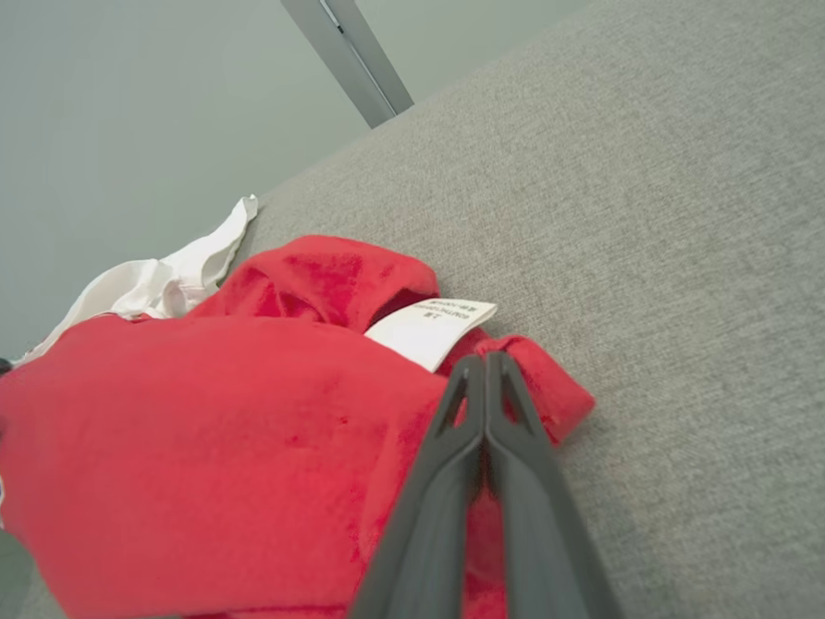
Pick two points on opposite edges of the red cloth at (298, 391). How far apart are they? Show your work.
Physical size ≈ 15.8 cm
Edge pixels: (64, 609), (430, 270)
Size in pixels = √((430 - 64)² + (609 - 270)²) = 499 px
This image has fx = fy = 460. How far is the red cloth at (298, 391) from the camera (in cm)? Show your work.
Depth = focal length × physical size / size in pixels = 460 × 15.8 / 499 = 14.6 cm
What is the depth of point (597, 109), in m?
0.20
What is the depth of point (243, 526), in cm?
12.4
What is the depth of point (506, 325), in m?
0.15
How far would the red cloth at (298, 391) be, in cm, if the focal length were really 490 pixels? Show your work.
Depth = focal length × physical size / size in pixels = 490 × 15.8 / 499 = 15.5 cm
